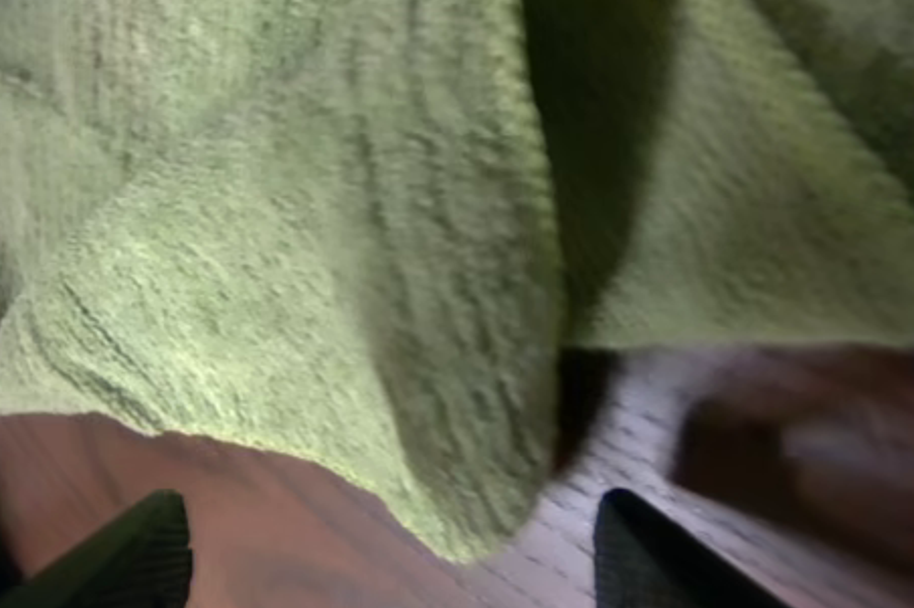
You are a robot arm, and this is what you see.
aim check on the green cloth near <356, 168>, tolerance 20 millimetres
Answer: nope
What is the forward (approach-axis) distance from the jaw tips to the green cloth near <356, 168>? No need to be exact.
Answer: 24 millimetres
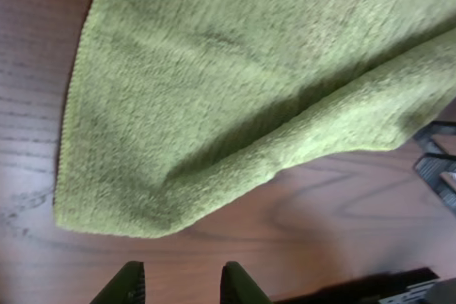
aim check on the green cloth near <242, 77>, tolerance 20 millimetres
Answer: nope
What is the forward (approach-axis) distance from the jaw tips to the green cloth near <242, 77>? No need to be exact.
Answer: 126 millimetres
